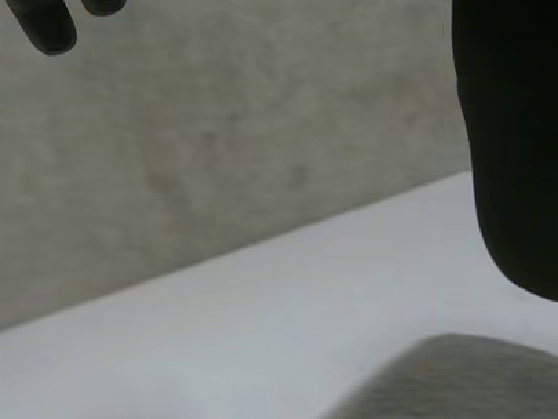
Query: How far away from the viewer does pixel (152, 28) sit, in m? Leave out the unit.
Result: 0.617
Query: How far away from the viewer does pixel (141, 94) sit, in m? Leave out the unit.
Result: 0.623
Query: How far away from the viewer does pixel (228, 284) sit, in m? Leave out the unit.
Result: 0.611
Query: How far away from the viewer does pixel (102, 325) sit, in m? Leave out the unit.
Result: 0.566
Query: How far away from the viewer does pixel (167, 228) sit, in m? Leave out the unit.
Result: 0.661
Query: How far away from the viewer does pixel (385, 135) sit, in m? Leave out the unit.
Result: 0.788
